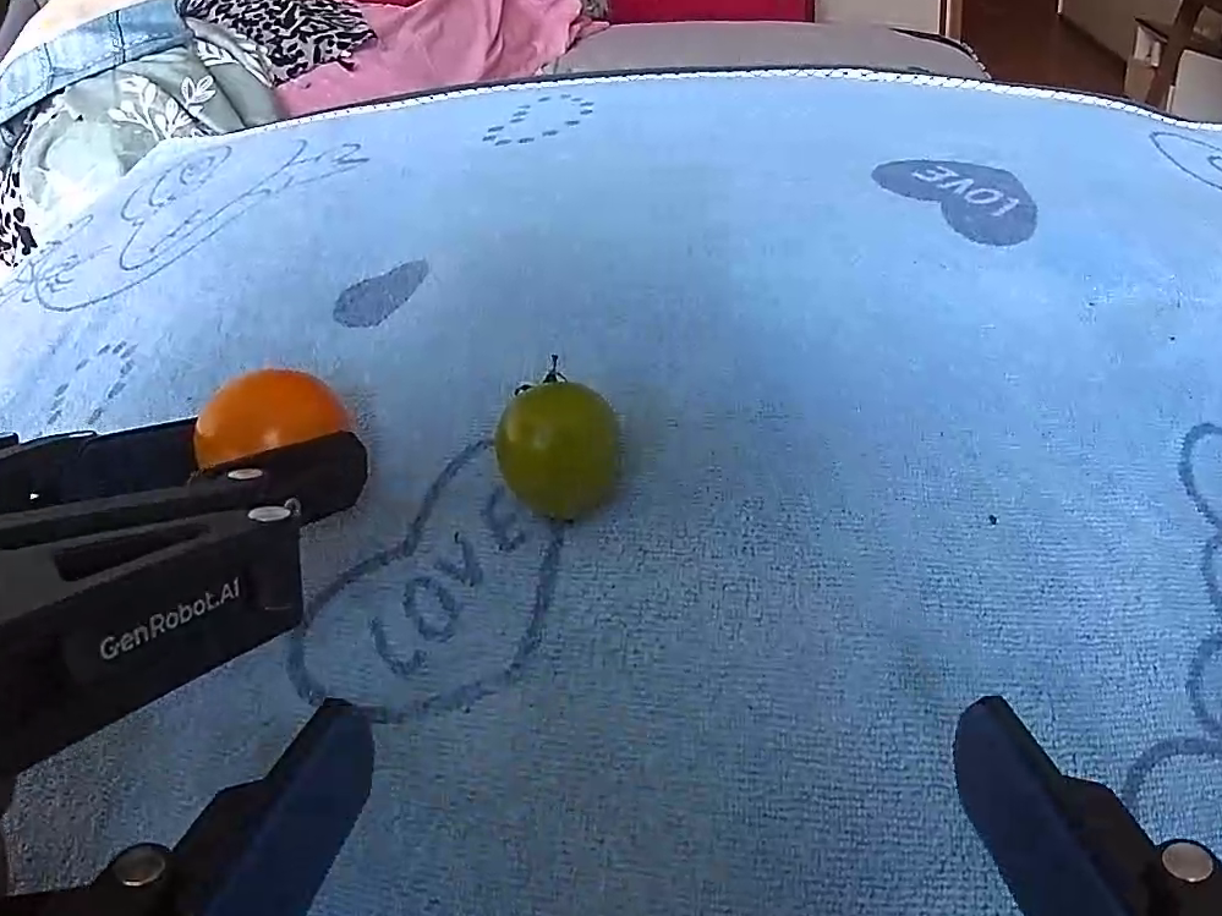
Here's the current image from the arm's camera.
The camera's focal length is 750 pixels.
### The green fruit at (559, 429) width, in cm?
The true width of the green fruit at (559, 429) is 3.0 centimetres.

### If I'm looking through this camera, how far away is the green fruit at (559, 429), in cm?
From the lens, the green fruit at (559, 429) is about 15.9 centimetres away.

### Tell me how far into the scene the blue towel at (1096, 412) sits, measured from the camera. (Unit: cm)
The range from the camera to the blue towel at (1096, 412) is 17.6 centimetres.

